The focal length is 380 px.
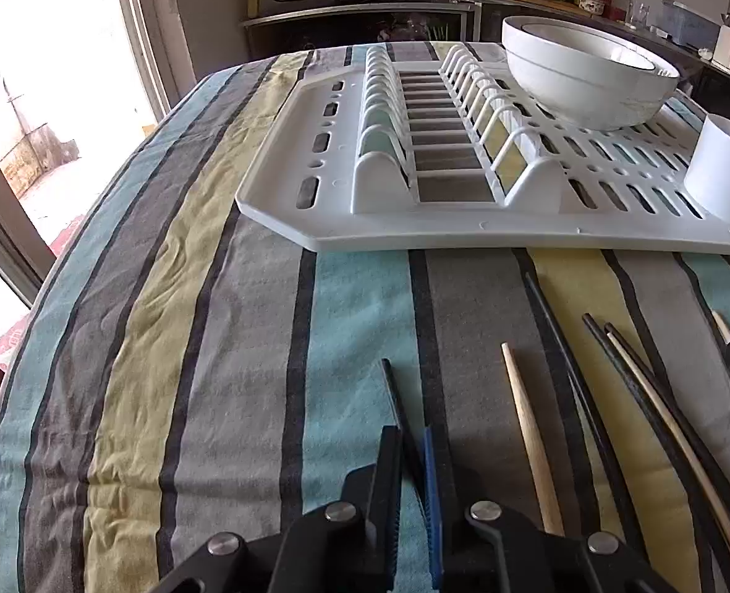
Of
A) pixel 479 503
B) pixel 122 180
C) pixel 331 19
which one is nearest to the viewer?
pixel 479 503

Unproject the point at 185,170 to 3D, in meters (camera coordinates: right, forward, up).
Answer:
(-0.144, 0.268, 0.102)

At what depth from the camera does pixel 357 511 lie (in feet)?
0.247

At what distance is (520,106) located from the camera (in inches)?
11.21

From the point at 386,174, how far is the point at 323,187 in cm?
4.7

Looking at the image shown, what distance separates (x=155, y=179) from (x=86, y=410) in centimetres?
19.9

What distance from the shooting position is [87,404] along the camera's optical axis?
146 mm

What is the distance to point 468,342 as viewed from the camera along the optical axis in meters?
0.146

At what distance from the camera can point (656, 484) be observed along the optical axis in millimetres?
97

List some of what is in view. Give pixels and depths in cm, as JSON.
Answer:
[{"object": "black chopstick", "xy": [390, 386], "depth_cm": 13.7}]

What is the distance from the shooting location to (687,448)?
0.100m

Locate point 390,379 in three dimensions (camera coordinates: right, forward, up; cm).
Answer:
(0.9, 13.9, -3.1)

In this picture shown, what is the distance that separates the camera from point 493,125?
217 millimetres

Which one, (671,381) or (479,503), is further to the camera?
(671,381)

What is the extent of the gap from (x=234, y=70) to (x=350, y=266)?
1.495 ft

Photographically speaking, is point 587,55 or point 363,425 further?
point 587,55

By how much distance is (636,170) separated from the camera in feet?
0.697

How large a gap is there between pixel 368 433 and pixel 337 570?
6.6cm
